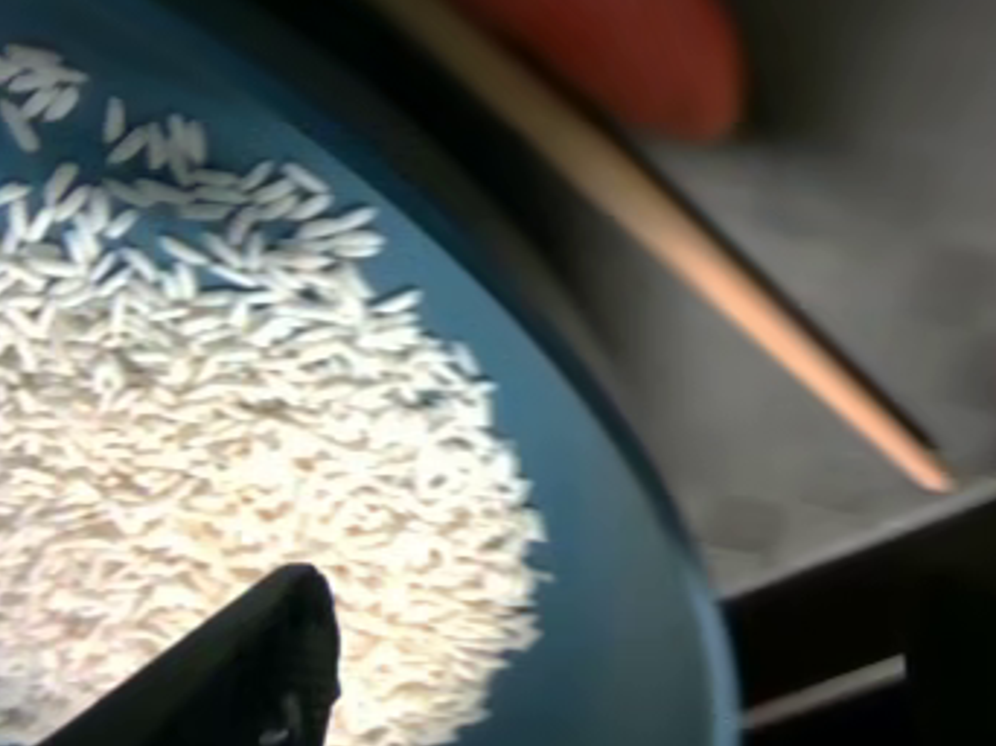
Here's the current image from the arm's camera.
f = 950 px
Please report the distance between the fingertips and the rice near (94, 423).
about 3.3 inches
